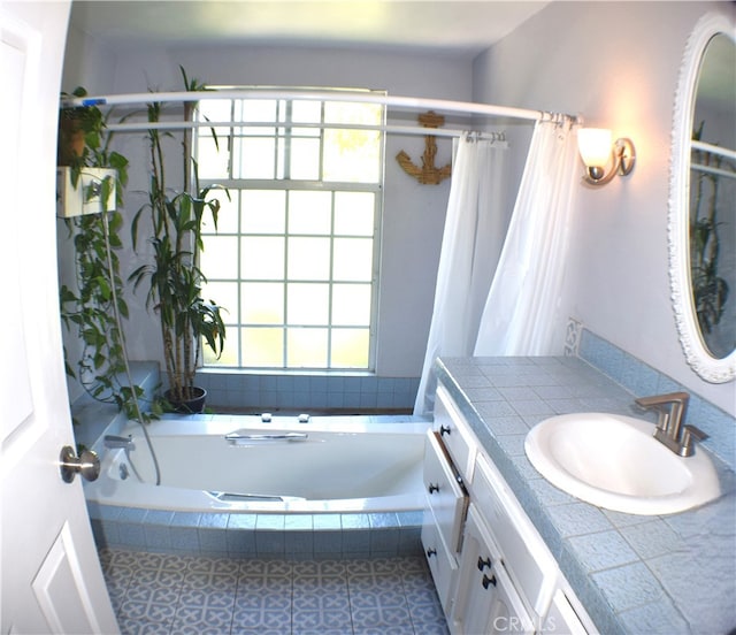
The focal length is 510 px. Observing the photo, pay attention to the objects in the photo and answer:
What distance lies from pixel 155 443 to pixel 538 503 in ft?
6.70

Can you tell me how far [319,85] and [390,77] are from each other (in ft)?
1.44

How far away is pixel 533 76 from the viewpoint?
88.2 inches

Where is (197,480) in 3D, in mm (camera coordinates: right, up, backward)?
(-853, -813, -2527)

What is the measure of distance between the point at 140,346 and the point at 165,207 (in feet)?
3.40

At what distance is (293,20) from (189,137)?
3.27ft

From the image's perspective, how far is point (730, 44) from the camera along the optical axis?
1.17m

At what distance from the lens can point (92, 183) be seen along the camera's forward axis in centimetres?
196

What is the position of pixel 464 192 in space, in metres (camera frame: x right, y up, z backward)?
(0.48, 0.62, -2.53)

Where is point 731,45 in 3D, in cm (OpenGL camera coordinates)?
(84, 63, -117)

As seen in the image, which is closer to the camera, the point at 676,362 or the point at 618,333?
the point at 676,362

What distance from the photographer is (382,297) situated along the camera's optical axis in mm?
3396

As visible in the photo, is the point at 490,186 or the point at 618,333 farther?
the point at 490,186

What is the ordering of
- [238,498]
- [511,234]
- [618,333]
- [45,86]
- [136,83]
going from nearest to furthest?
[45,86], [618,333], [511,234], [238,498], [136,83]

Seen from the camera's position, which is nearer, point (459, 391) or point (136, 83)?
point (459, 391)

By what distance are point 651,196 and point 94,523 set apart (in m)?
2.31

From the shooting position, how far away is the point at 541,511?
993mm

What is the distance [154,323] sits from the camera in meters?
3.36

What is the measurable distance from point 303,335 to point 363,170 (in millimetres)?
1190

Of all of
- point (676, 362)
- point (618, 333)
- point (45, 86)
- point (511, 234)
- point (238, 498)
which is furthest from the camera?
point (238, 498)

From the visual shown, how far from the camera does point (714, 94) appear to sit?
122 cm

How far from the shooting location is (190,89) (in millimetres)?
2711

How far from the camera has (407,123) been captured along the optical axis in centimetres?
319
